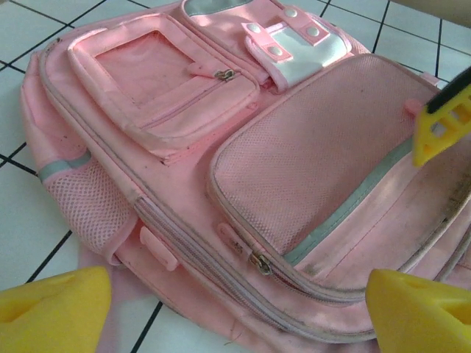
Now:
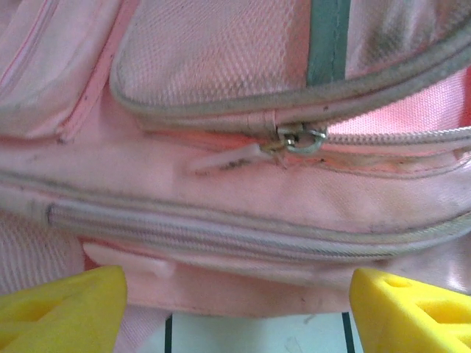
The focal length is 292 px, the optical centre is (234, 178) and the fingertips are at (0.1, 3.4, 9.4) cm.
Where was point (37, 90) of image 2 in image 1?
[172, 136]
